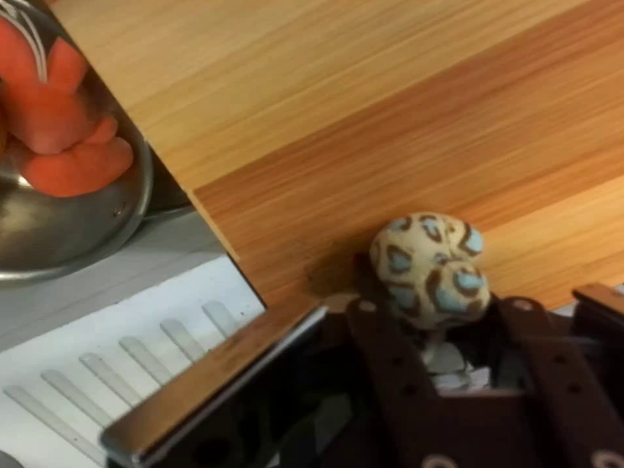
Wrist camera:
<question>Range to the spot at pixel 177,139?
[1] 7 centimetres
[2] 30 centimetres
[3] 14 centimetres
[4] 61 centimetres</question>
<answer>3</answer>
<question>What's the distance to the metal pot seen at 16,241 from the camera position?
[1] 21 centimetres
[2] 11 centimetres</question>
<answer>1</answer>
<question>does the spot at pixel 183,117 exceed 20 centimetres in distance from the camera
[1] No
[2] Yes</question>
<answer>1</answer>
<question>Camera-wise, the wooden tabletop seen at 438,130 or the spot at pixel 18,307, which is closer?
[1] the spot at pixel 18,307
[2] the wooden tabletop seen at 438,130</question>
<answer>2</answer>
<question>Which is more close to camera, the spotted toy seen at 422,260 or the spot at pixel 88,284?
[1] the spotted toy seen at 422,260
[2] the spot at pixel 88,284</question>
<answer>1</answer>
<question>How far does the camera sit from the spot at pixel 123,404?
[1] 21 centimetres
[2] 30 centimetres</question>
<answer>1</answer>
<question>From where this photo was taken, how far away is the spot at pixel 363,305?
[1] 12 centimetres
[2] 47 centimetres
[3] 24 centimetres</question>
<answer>1</answer>
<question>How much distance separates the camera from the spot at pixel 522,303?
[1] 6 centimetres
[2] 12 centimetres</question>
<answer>2</answer>
